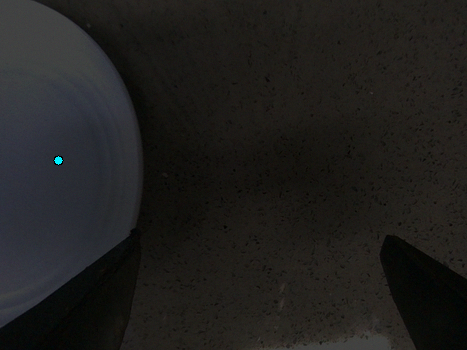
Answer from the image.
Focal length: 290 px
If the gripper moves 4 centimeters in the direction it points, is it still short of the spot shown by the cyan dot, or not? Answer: Yes
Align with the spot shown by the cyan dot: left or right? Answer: Left
